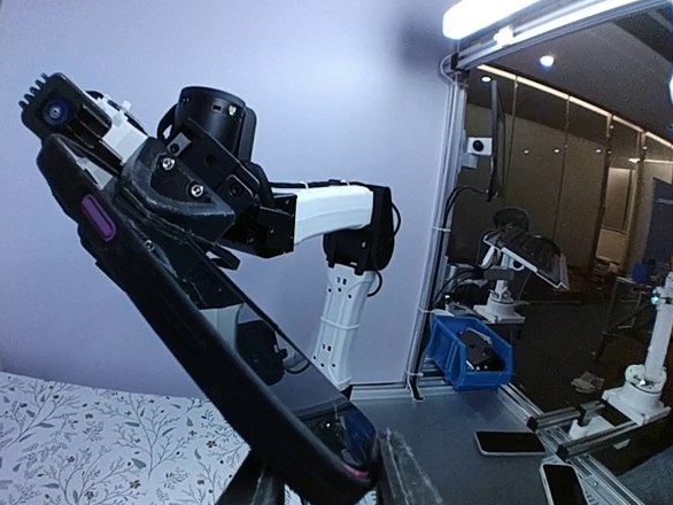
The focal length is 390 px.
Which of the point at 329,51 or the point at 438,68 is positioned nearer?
the point at 329,51

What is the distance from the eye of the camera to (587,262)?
3.969 meters

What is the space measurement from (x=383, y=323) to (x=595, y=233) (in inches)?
167.94

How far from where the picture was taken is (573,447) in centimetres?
61.4

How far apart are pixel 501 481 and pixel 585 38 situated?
3544 mm

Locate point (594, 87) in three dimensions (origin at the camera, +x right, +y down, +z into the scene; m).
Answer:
(2.777, -1.762, 3.328)

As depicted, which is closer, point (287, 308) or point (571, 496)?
point (571, 496)

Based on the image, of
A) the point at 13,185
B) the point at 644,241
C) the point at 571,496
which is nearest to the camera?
the point at 571,496

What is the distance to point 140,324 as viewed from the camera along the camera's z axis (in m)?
0.729

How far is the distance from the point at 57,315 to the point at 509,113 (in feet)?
12.935

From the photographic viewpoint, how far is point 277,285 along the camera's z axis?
780 mm

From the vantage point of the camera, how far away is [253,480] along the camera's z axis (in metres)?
0.069

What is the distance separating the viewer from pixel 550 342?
10.448 feet

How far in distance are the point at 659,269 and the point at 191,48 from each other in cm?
356.1

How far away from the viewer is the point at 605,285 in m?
3.962

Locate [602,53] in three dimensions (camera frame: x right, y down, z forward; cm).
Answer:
(242.5, -180.2, 267.7)

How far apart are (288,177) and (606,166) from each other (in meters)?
4.555

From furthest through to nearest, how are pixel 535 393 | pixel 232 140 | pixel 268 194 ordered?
pixel 535 393, pixel 268 194, pixel 232 140

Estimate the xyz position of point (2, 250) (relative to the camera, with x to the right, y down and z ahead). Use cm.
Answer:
(-71.9, -0.3, 63.2)

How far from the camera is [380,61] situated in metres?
0.719

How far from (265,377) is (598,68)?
4247 mm

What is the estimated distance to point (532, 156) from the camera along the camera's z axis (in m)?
3.595

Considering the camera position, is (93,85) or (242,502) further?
(93,85)
